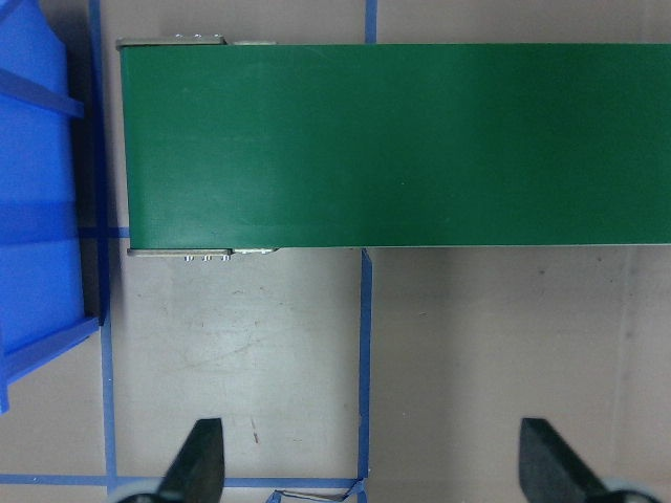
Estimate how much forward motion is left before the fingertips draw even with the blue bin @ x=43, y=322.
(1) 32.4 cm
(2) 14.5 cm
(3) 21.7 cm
3
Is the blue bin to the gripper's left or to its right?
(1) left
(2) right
1
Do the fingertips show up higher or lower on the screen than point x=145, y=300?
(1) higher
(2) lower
2
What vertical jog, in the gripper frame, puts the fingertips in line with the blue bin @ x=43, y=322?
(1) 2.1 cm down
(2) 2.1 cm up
1
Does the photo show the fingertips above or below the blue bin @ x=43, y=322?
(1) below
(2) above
1
